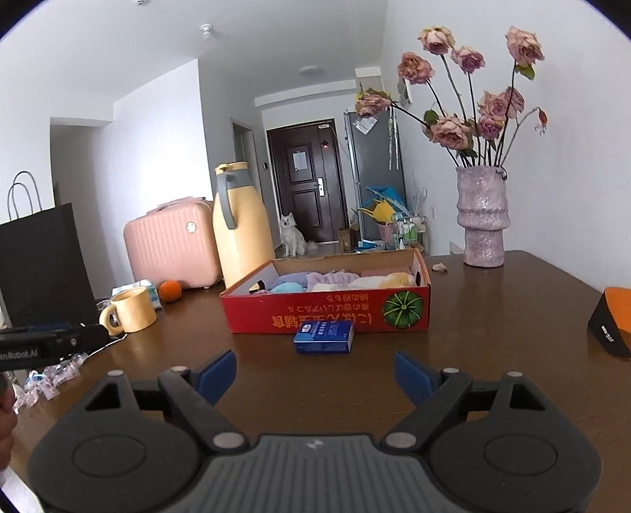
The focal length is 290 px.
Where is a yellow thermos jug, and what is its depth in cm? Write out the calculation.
Pixel: (239, 216)
Opposite edges: (213, 228), (267, 217)
Apparent size = √((267 - 213)² + (228 - 217)²) = 55 px
Real size ≈ 13.3 cm
Depth = focal length × real size / apparent size = 290 × 13.3 / 55 = 70.1 cm
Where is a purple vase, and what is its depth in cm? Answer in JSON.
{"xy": [483, 203], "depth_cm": 57.1}
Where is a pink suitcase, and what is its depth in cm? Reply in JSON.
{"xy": [169, 243], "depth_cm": 72.7}
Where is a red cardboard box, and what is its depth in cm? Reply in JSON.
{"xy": [375, 309], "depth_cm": 41.0}
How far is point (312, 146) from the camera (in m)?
4.600
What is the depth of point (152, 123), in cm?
260.4
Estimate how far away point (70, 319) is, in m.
0.517
